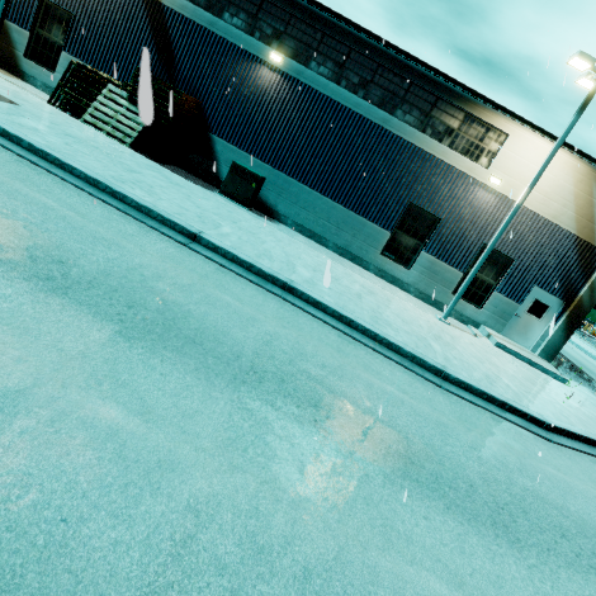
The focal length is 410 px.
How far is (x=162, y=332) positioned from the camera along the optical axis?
5.43 metres

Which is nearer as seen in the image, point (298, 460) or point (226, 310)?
point (298, 460)

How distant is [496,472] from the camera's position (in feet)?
21.7

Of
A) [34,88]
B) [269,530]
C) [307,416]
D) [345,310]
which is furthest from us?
[34,88]

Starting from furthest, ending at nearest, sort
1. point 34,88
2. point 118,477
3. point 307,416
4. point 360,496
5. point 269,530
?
point 34,88 → point 307,416 → point 360,496 → point 269,530 → point 118,477

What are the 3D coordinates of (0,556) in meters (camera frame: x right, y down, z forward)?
(-1.72, 1.49, 2.53)

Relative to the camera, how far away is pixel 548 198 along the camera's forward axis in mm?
15476

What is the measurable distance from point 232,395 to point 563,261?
16.3 meters

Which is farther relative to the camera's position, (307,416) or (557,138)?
(557,138)

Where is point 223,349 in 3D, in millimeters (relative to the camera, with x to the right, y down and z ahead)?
(-1028, 705, 5799)

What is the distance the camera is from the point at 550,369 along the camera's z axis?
50.7ft

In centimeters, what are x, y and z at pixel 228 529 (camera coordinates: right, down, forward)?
(-54, 184, 337)

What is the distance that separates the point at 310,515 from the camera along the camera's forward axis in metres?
3.91

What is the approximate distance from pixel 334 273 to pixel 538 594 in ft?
29.8

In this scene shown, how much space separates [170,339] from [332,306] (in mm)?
4561

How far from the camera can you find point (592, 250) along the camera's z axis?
15.7 m

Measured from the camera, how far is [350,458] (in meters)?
5.00

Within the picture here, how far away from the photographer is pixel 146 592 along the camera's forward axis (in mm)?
2704

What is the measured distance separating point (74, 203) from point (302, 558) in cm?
740

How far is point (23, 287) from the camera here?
16.0 feet

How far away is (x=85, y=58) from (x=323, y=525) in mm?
19717

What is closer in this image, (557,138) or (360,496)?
(360,496)

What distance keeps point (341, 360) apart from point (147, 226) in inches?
198
